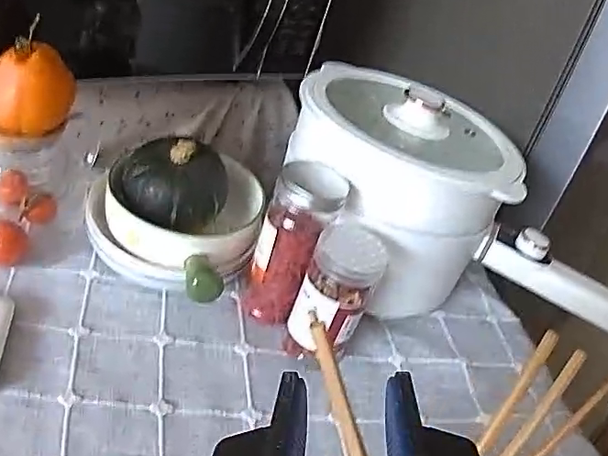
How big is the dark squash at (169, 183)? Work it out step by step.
Actual span ≈ 8.5 cm
Edge pixels: (150, 223), (192, 138)
Span in the image = √((192 - 150)² + (223 - 138)²) = 95 px
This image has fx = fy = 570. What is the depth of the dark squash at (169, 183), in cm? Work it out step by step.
Distance from the camera = focal length · actual span / span in the image = 570 · 8.5 / 95 = 51.0 cm
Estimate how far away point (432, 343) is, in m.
0.571
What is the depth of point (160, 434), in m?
0.387
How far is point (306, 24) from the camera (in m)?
0.658
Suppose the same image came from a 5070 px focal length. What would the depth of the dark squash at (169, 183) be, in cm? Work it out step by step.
Distance from the camera = focal length · actual span / span in the image = 5070 · 8.5 / 95 = 453.6 cm
